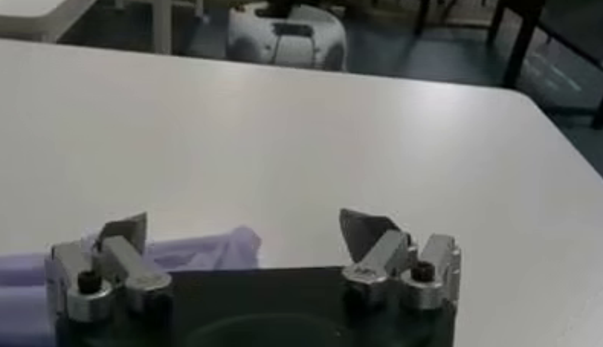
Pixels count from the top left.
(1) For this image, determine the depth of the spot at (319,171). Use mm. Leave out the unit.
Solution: 422
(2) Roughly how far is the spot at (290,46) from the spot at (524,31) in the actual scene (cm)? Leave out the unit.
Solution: 94.0
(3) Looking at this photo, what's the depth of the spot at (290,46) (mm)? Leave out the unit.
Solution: 2164
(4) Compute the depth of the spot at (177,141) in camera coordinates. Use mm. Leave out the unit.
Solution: 431
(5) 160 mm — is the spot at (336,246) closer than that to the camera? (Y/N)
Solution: N
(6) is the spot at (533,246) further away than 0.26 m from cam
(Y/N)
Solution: Y
